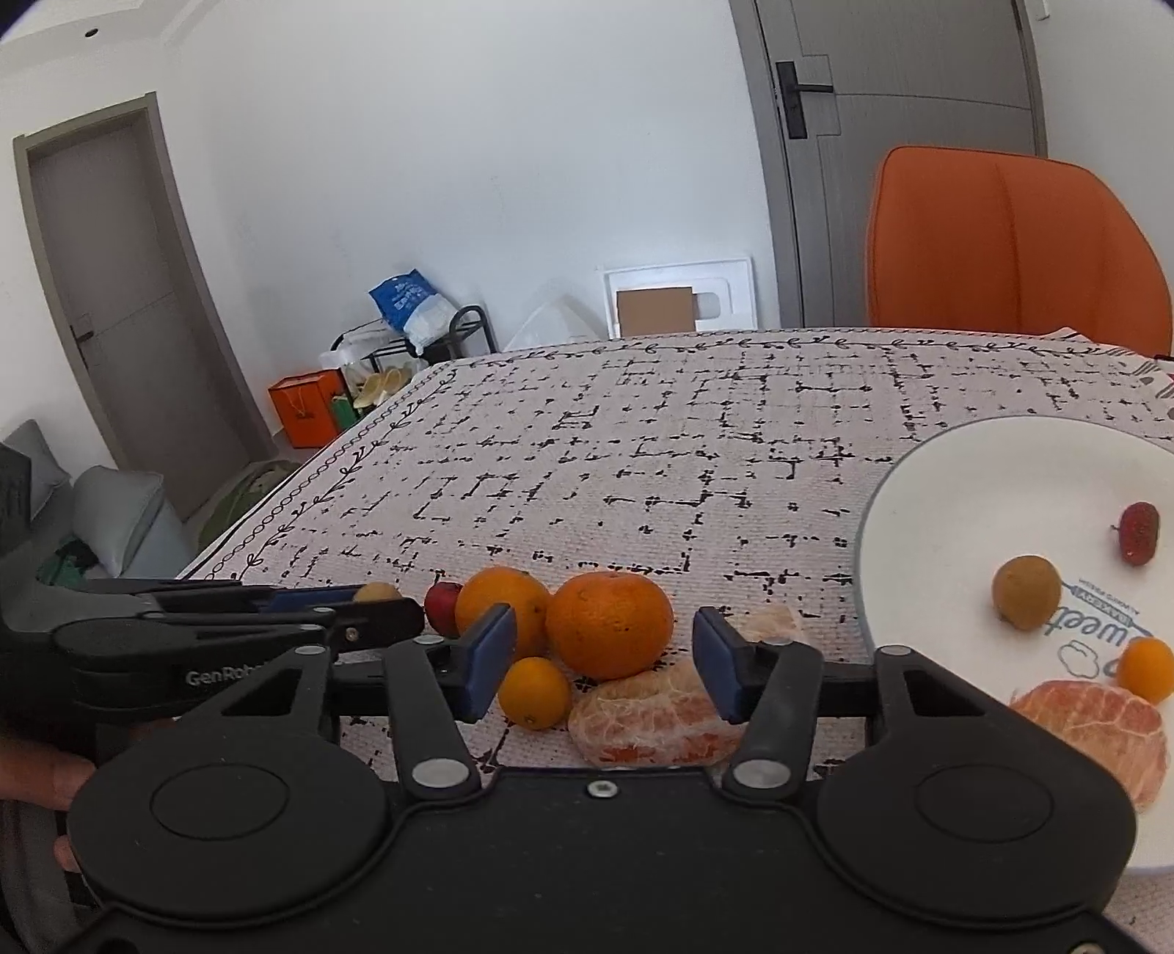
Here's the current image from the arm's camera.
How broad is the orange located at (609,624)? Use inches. 1.7
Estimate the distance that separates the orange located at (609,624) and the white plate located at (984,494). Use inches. 6.4
